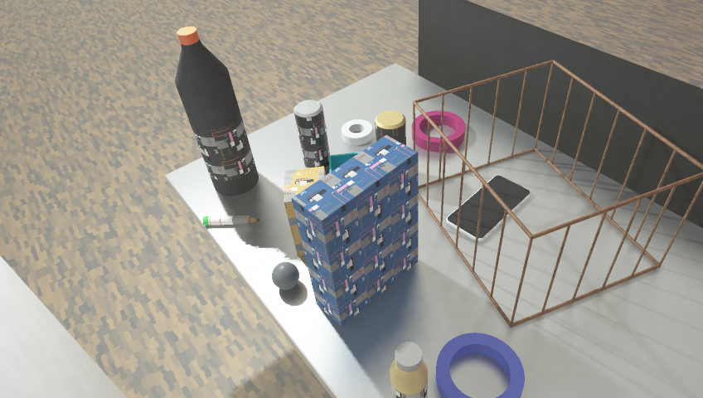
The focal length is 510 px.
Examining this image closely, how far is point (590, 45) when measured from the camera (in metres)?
2.447

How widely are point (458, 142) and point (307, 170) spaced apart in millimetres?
349

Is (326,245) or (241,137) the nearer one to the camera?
(326,245)

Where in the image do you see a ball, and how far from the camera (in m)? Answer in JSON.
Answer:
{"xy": [285, 275], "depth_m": 0.770}

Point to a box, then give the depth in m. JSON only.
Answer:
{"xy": [360, 227], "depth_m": 0.647}

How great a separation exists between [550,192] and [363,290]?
0.398 meters

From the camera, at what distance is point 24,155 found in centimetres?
221.0

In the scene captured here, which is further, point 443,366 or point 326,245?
point 443,366

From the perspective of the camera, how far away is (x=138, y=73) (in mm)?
2649

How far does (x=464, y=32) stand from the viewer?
3.768 feet

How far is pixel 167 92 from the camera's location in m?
2.484

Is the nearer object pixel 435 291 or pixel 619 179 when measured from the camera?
pixel 435 291

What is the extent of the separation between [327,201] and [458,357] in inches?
11.26

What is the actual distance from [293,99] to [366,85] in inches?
46.95

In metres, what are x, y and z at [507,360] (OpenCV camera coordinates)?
(0.202, 0.208, 0.656)

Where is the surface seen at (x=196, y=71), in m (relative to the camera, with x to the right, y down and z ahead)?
(-0.242, -0.199, 0.797)

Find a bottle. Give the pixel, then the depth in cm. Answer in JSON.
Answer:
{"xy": [409, 372], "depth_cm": 56.0}

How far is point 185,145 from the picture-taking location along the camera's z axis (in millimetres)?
2157

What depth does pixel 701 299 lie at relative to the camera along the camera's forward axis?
72.1 cm

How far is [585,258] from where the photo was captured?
0.790 m
